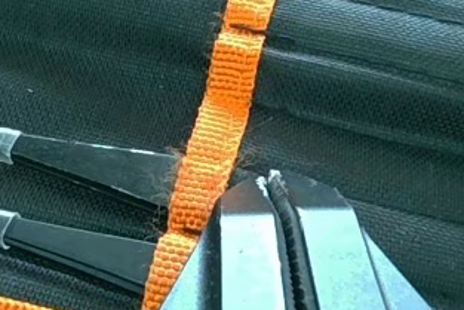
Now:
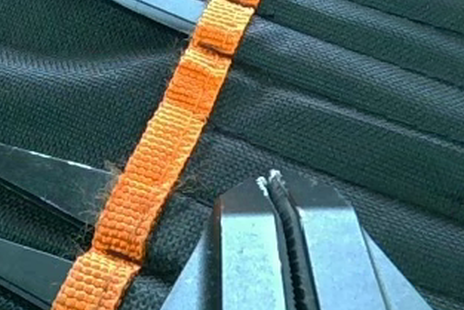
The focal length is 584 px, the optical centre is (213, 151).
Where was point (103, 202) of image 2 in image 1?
[171, 184]
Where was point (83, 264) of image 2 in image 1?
[166, 244]
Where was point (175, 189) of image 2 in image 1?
[237, 164]
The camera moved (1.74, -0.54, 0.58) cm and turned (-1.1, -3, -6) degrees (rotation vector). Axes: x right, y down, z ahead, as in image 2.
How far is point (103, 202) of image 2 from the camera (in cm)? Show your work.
In image 1: (171, 184)
Lens distortion: small
With the camera's turn undone = (171, 184) rotated by (1.1, 3, 6) degrees = (199, 170)
Parallax in x = 199 - 103 = 96 px
Pixels from centre = 199 - 213 = -14 px
Depth = (focal length × move right - pixels from centre × move ahead) / parallax = (584 × 1.74 - (-14) × 0.58) / 96 = (1016.16 - (-8.12)) / 96 = 1024.28 / 96 = 10.7 cm
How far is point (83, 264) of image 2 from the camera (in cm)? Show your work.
In image 1: (166, 244)
Lens distortion: small
With the camera's turn undone = (166, 244) rotated by (1.1, 3, 6) degrees = (188, 228)
Parallax in x = 188 - 83 = 105 px
Pixels from centre = 188 - 213 = -25 px
Depth = (focal length × move right - pixels from centre × move ahead) / parallax = (584 × 1.74 - (-25) × 0.58) / 105 = (1016.16 - (-14.5)) / 105 = 1030.66 / 105 = 9.8 cm
